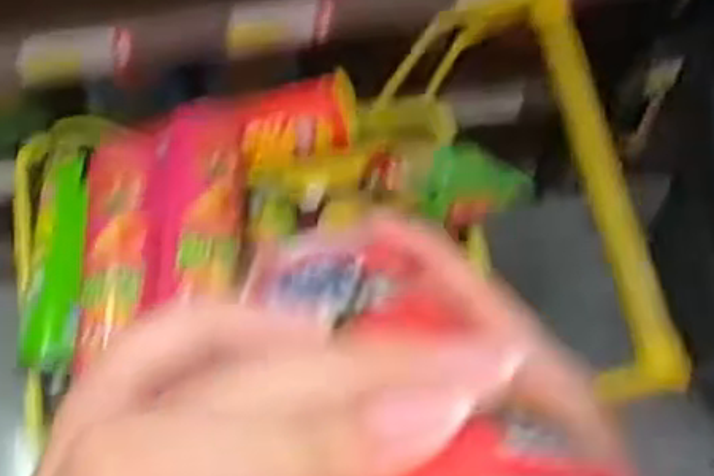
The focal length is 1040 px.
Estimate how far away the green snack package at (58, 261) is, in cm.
87.9
